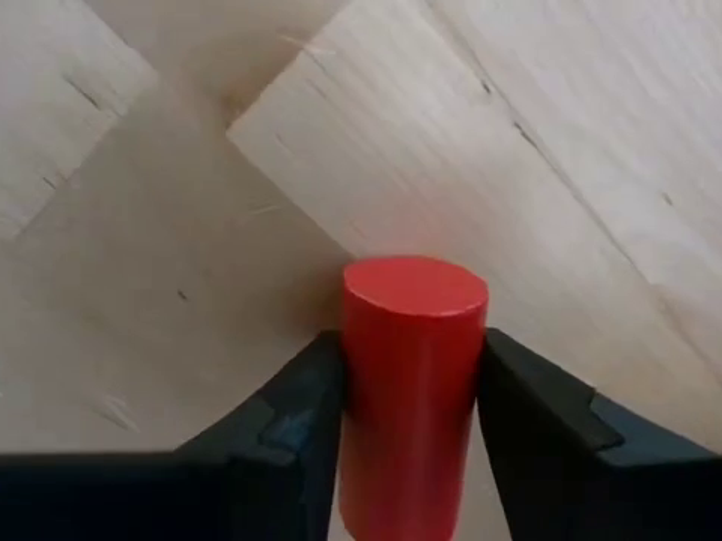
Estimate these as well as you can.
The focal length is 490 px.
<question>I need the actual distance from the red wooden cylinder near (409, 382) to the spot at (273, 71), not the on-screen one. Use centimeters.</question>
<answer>Around 6.3 centimeters.</answer>
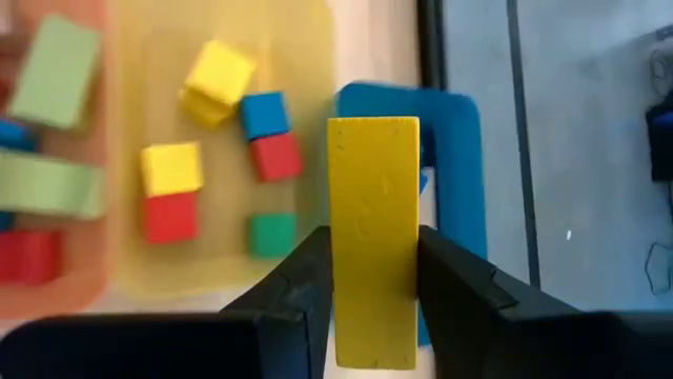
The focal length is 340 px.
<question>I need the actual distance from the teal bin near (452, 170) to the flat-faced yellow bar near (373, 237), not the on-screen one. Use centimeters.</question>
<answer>Around 23.1 centimeters.</answer>
